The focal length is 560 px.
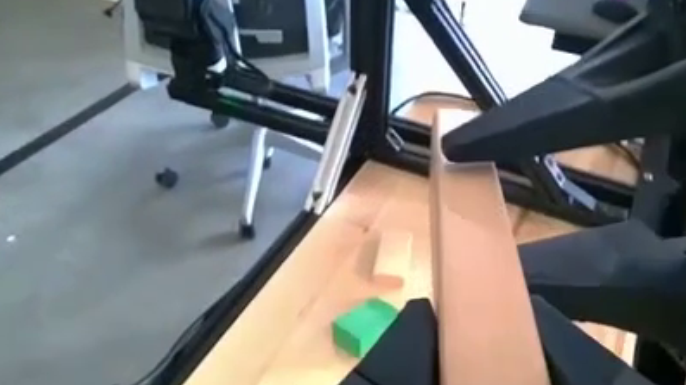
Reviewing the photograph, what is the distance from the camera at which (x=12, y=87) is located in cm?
241.7

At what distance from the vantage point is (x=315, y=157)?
6.607ft

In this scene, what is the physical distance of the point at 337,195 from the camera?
613 mm

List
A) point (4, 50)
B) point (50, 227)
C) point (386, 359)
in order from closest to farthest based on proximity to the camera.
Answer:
point (386, 359), point (50, 227), point (4, 50)

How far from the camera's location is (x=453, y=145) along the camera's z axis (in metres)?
0.134

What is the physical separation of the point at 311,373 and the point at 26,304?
136.3 centimetres

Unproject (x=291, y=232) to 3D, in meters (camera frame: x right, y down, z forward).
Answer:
(-0.050, 0.041, 0.573)

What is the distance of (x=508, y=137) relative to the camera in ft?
0.431

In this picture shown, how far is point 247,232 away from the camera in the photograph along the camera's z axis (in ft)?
5.685

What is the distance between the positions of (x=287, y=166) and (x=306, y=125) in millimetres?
1308

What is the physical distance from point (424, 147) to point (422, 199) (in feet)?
0.254

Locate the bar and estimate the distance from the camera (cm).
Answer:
(491, 349), 7.7 cm

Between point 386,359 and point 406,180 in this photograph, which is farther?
point 406,180

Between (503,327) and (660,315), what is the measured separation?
0.075 metres

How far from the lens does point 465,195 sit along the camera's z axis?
0.392 feet

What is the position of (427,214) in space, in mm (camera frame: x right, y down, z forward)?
(91, 24, 590)

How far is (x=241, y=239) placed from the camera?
1719 millimetres

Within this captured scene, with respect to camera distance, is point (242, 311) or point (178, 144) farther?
point (178, 144)
